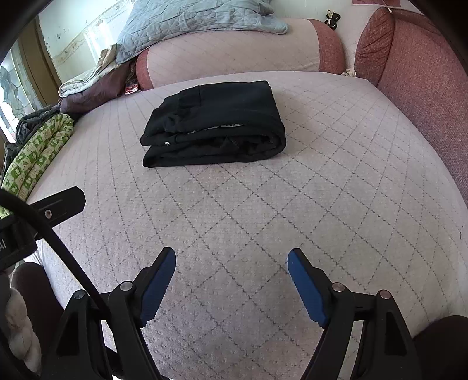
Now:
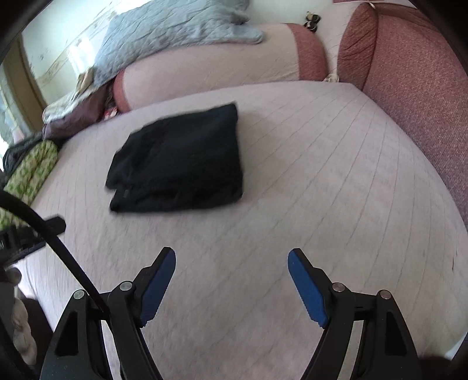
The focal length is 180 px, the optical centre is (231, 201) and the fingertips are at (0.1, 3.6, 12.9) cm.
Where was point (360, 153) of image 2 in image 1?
[377, 133]
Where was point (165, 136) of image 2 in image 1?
[202, 101]
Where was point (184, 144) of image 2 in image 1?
[228, 104]
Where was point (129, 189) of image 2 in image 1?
[173, 136]
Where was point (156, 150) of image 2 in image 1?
[197, 109]
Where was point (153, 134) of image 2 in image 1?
[190, 99]
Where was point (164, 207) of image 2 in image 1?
[207, 156]
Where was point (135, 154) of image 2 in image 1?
[176, 111]
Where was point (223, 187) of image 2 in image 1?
[269, 138]
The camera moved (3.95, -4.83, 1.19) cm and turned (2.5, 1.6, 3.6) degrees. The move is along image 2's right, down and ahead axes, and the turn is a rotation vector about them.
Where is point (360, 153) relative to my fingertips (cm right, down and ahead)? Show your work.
Same point in image 1: (377, 133)
Lens distortion: too large to triangulate
Depth by eye: about 20.9 cm
Right of the camera: about 19.1 cm
Down from the camera: about -7.2 cm
Offset = (right, down, depth) - fingertips = (19.1, -7.2, 20.9) - (0.1, 3.6, 12.9) = (19.0, -10.8, 8.0) cm
If I closed now, would that point be between the fingertips? no
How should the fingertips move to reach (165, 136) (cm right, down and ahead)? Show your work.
Same point in image 1: (202, 101)
Lens distortion: too large to triangulate
Depth by eye: about 24.0 cm
Right of the camera: about -9.7 cm
Down from the camera: about -9.6 cm
Offset = (right, down, depth) - fingertips = (-9.7, -9.6, 24.0) - (0.1, 3.6, 12.9) = (-9.8, -13.2, 11.1) cm
If I closed now, would that point be between the fingertips? no
